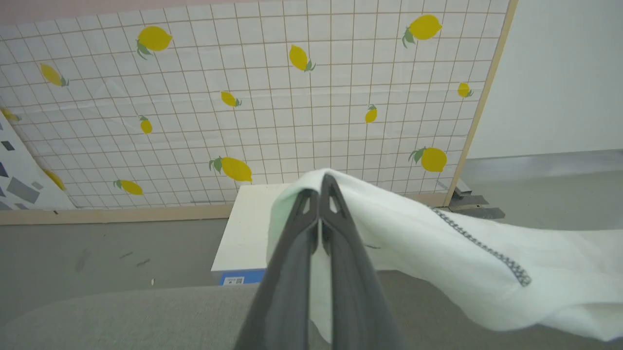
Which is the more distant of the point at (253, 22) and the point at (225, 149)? The point at (225, 149).
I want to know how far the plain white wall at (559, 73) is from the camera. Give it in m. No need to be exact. 0.73 m.
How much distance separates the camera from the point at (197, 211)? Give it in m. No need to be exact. 0.80 m.
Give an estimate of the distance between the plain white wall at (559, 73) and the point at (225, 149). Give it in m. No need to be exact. 1.09 m.
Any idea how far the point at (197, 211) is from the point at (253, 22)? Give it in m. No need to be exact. 0.61 m.
